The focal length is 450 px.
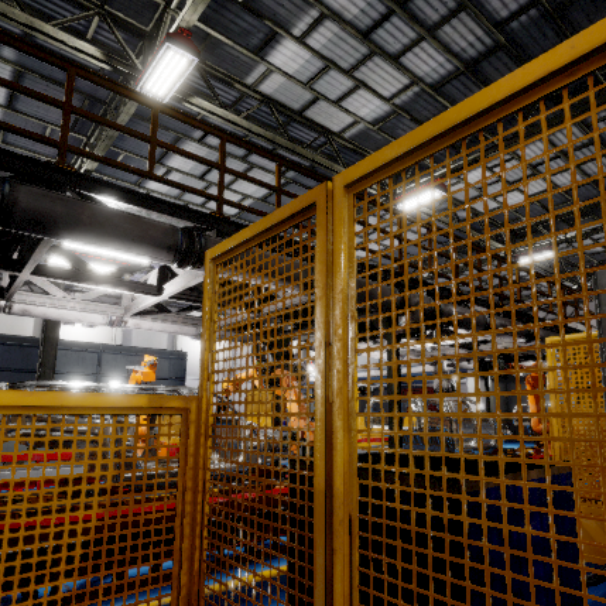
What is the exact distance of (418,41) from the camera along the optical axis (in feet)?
32.1

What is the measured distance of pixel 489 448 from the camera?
466 inches

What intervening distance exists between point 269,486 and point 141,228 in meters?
5.02

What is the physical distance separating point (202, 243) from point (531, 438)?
5207mm

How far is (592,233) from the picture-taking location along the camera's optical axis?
1627 centimetres

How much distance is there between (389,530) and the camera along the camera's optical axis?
135 cm

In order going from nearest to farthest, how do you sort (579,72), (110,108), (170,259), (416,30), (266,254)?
(579,72)
(170,259)
(266,254)
(416,30)
(110,108)

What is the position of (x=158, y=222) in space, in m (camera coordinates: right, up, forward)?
(-1.68, 0.92, 5.54)

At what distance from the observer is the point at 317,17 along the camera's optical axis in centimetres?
944

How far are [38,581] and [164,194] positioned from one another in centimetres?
1480

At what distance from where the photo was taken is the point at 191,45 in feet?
27.8

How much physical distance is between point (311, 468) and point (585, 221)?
20.3 metres

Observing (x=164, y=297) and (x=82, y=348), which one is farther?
(x=82, y=348)

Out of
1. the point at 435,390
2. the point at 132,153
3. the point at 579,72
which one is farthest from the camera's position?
the point at 435,390

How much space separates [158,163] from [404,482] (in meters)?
15.1

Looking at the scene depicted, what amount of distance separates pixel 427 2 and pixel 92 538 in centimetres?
1029

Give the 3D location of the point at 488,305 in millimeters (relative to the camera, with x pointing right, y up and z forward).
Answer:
(4619, -103, 10962)

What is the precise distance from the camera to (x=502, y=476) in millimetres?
1000

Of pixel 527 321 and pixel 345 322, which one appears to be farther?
pixel 527 321

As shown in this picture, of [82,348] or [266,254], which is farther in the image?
[82,348]

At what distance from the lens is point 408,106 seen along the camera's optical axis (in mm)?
11828

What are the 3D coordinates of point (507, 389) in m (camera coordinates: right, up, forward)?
(11.80, -5.00, 24.91)

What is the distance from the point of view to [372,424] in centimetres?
1138
